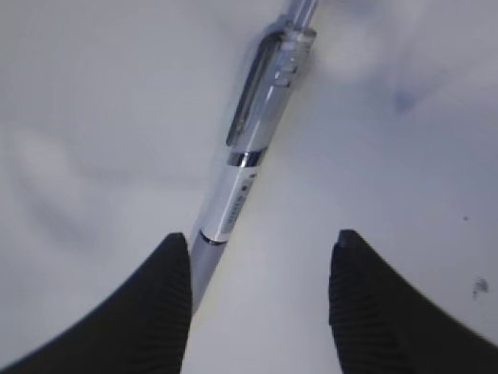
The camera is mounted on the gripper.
<question>tcp to the pen near (255, 137) along the approach axis, how far</question>
<answer>About 4.6 centimeters.</answer>
